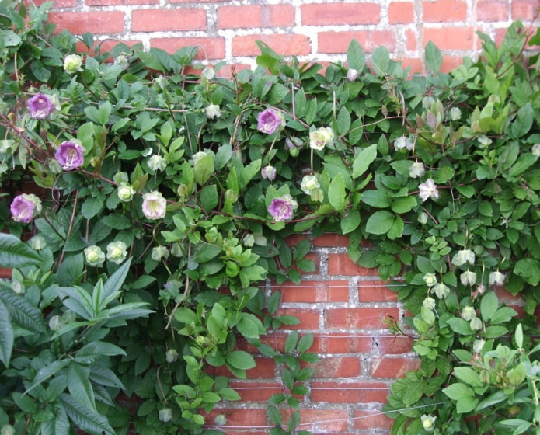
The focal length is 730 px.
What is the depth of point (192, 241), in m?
1.849
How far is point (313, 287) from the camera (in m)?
2.052
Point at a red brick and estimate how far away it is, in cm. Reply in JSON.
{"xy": [273, 43], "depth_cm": 204.5}
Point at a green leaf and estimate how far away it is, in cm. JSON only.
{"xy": [81, 385], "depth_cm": 162.1}
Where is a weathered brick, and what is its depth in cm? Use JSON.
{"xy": [360, 36], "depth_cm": 203.1}
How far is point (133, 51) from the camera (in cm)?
202.7
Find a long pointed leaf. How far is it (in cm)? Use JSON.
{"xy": [114, 282], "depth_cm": 173.7}
